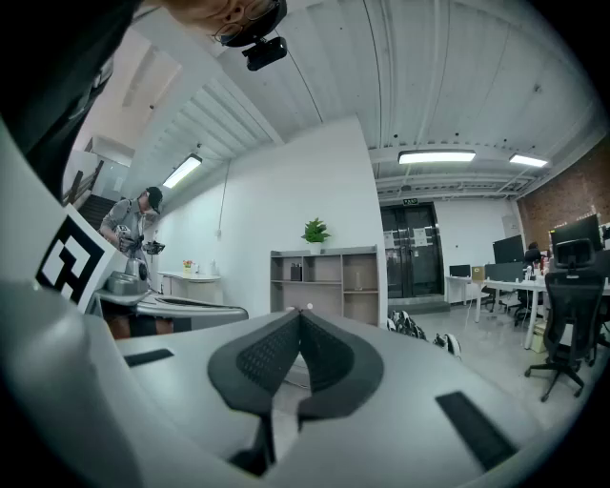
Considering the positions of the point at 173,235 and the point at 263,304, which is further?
the point at 173,235

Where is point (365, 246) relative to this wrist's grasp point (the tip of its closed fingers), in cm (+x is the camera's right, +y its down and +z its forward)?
(48.6, -1.2, 96.5)

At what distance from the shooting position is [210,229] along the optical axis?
6.220 ft

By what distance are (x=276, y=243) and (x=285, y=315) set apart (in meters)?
1.313

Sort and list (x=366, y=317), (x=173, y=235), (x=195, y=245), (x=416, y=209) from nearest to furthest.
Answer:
(x=366, y=317) → (x=195, y=245) → (x=173, y=235) → (x=416, y=209)

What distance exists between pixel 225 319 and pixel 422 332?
1960mm

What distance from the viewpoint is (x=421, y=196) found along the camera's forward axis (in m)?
2.597

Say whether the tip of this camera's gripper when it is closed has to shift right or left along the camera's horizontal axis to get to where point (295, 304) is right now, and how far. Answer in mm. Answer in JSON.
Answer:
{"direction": "left", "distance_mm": 67}

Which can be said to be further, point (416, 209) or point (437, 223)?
point (416, 209)

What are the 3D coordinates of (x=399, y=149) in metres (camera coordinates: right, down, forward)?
(1.418, -1.366, 1.684)

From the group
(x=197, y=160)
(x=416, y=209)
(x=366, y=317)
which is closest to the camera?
(x=366, y=317)

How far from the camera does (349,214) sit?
3.797ft

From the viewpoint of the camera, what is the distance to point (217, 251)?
5.740 feet

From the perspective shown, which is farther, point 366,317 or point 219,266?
point 219,266

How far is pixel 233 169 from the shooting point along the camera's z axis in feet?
6.307

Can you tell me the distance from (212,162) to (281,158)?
1428 mm

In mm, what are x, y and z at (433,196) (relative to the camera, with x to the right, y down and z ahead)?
(2947, -1014, 2555)

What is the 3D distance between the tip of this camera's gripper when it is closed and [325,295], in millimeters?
1114

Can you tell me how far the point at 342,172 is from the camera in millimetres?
1236

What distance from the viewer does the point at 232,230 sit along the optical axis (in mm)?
1685

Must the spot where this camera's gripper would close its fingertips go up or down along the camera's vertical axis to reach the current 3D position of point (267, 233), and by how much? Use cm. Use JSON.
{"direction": "up", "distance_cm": 12.7}

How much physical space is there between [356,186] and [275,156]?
42.34 inches

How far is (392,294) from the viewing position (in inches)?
119.65

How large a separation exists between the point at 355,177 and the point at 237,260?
1.510 m

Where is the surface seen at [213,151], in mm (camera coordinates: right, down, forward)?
(-1390, -1389, 1786)

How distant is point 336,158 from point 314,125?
0.666 m

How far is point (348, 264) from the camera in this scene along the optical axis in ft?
3.620
